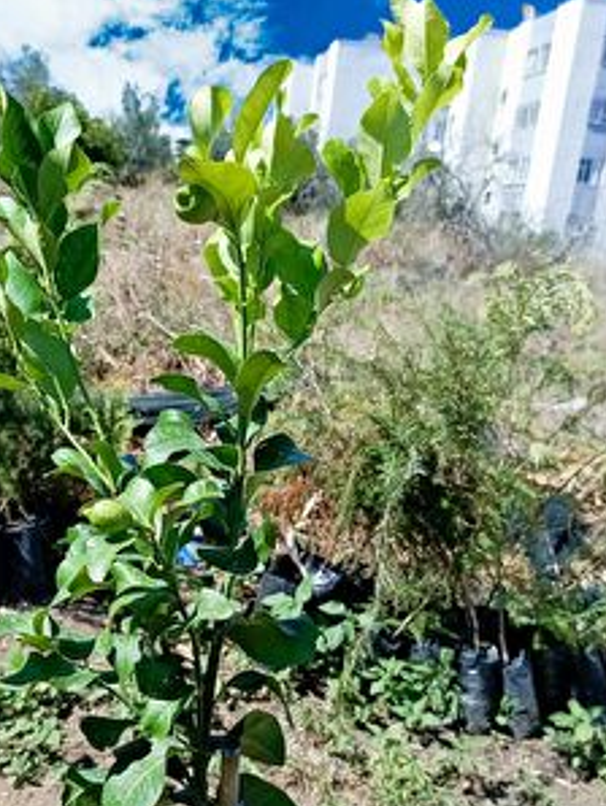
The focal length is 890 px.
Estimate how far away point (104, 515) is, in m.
0.713
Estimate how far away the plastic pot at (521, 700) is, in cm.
272.9
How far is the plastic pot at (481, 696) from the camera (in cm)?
273.2
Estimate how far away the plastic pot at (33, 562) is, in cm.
311.6
